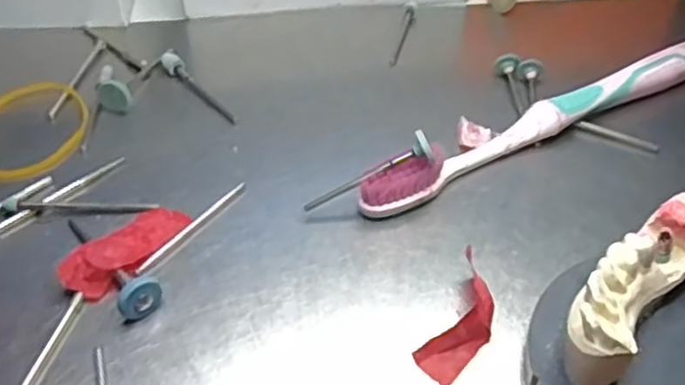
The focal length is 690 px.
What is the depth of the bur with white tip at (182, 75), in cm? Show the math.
Opposite edges: (165, 51), (233, 125)
Actual size: about 3.7 cm
Size in pixels = sqrt((233 - 165)^2 + (125 - 51)^2) = 100 px
Distance = focal length * actual size / size in pixels = 690 * 3.7 / 100 = 25.5 cm
